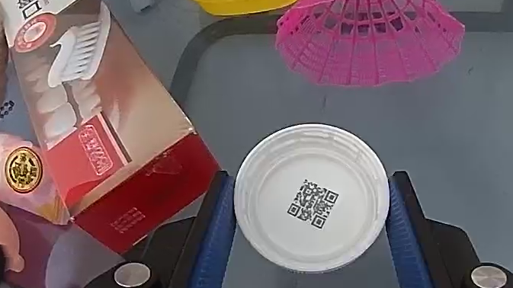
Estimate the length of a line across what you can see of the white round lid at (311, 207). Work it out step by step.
True size ≈ 4.0 cm
Endpoints: (311, 123), (311, 271)
Apparent size = 271 - 123 = 148 px
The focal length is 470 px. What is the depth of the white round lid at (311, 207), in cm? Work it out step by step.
Depth = focal length · true size / apparent size = 470 · 4.0 / 148 = 12.7 cm
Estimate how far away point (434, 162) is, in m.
0.167
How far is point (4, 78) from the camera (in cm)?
19.5
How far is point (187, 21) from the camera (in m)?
0.235
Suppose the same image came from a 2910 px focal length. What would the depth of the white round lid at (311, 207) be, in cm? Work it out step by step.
Depth = focal length · true size / apparent size = 2910 · 4.0 / 148 = 78.6 cm
